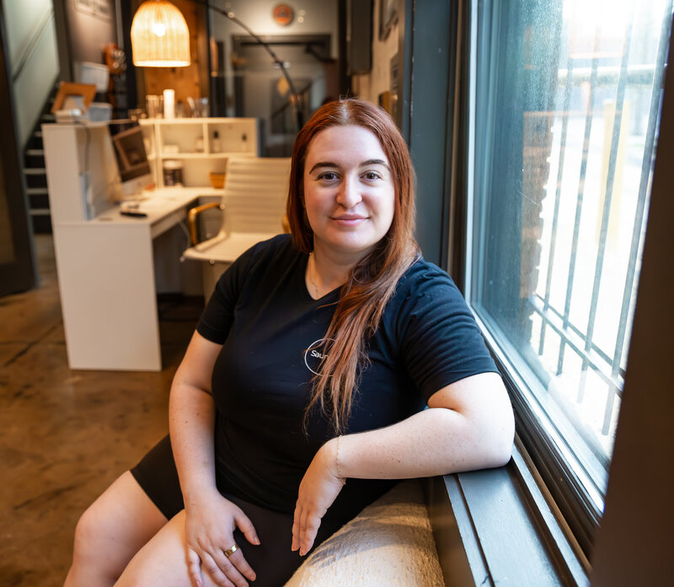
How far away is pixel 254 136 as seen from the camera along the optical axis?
5023 mm

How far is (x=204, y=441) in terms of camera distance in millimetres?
1352

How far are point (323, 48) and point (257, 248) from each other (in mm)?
4984

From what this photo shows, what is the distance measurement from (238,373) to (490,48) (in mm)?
1065

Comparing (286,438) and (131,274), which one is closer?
(286,438)

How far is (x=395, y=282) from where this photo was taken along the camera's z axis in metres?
1.18

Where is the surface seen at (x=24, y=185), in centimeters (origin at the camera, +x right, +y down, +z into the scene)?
(-243, -84, 471)

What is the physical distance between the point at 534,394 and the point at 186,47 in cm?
345

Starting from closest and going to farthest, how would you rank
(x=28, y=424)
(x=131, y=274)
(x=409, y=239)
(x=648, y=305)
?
(x=648, y=305)
(x=409, y=239)
(x=28, y=424)
(x=131, y=274)

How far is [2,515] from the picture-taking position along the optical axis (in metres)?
2.15

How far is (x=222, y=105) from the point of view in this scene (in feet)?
19.8

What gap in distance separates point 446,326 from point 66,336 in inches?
111

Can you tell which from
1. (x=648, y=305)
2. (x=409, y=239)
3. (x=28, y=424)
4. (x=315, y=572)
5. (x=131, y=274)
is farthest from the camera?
(x=131, y=274)

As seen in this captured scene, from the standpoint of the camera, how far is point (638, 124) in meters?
0.79

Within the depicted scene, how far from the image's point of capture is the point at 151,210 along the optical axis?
12.0 feet

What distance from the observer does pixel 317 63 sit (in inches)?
231

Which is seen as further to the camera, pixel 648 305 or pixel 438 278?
pixel 438 278

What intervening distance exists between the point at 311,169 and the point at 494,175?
0.59 m

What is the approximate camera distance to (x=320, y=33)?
5.88 meters

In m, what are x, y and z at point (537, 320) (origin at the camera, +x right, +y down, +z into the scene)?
(0.42, 0.06, 1.26)

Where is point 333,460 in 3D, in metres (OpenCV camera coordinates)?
(-0.01, 0.28, 1.02)

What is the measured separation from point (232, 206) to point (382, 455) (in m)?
3.20

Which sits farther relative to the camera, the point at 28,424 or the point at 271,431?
the point at 28,424
